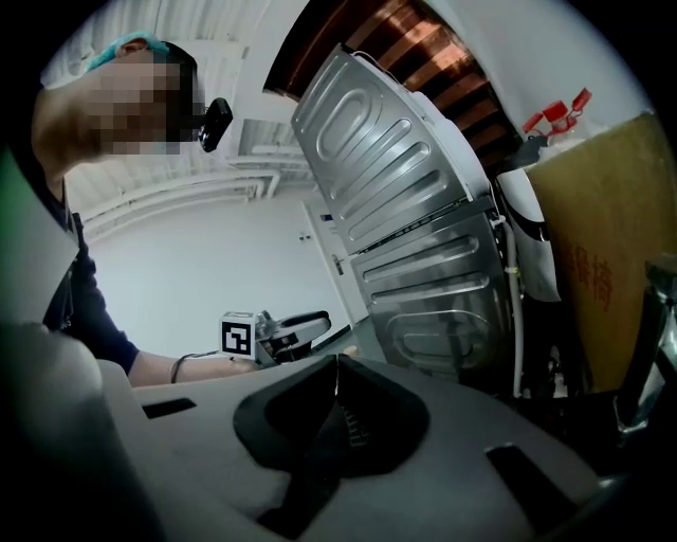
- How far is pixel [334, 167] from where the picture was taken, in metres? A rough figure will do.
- 0.56 metres.
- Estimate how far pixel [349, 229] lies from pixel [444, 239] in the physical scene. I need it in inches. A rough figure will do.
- 14 inches.
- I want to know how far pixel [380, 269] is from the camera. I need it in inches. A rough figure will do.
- 22 inches.
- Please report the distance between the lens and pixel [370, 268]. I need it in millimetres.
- 588 millimetres.
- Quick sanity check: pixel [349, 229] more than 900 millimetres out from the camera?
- No.
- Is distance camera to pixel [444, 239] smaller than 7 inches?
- No.
